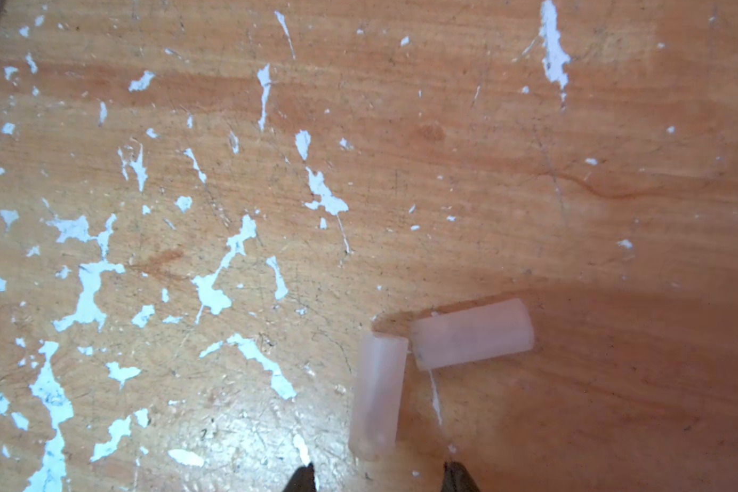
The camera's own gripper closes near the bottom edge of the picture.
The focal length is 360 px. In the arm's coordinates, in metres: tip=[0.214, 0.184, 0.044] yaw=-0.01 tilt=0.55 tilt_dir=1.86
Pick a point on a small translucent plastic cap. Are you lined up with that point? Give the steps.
Small translucent plastic cap: at (376, 395)
Going straight down, the gripper lands at: (391, 439)
Gap right in the image ≈ -0.005 m
Gap up in the image ≈ 0.014 m
Image right, in the arm's axes = (cos(yaw), sin(yaw)) = (cos(-0.01), sin(-0.01)) = (1.000, -0.010)
Image up, in the arm's axes = (-sin(yaw), cos(yaw)) = (0.010, 1.000)
Move = gap right * image right + gap up * image up = -0.005 * (1.000, -0.010) + 0.014 * (0.010, 1.000) = (-0.005, 0.014) m
New position = tip + move = (0.214, 0.184) + (-0.005, 0.014) = (0.209, 0.198) m
Distance to move = sqrt((-0.005)^2 + 0.014^2) = 0.015 m
Lined up (within 0.02 m)? 0.015 < 0.02, so yes
